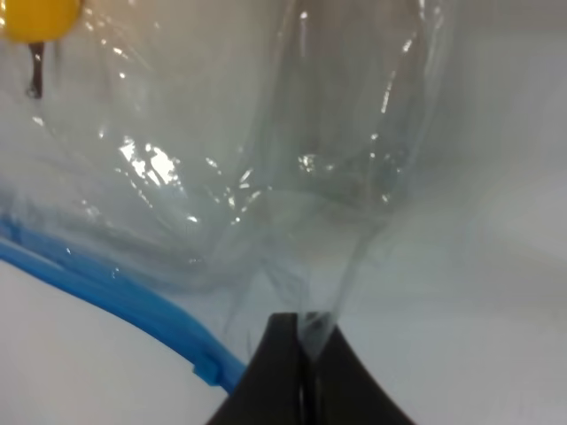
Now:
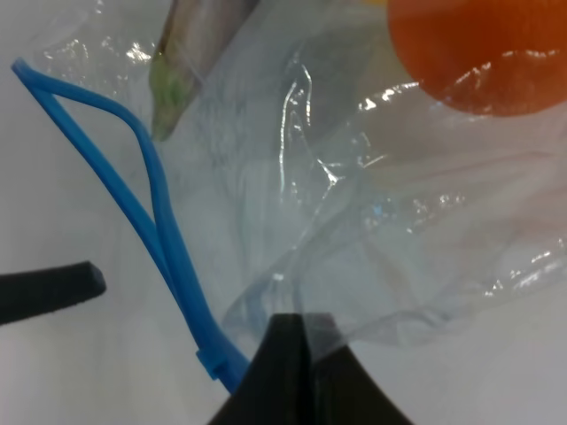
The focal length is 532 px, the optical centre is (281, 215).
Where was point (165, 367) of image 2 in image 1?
out of view
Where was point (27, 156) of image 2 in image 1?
out of view
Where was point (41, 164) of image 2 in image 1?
out of view
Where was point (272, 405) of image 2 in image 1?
on the gripper
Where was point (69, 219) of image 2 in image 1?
out of view
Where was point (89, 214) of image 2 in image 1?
out of view
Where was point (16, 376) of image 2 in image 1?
out of view
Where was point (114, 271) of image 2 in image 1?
out of view
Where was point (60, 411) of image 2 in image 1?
out of view
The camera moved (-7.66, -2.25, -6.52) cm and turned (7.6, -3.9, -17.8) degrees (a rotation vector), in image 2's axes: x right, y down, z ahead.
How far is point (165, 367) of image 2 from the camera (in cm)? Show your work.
Match in image 1: out of view, so can't triangulate
Depth by eye: about 31.7 cm
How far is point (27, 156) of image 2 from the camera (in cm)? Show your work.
Match in image 1: out of view, so can't triangulate
Depth by eye: about 41.1 cm
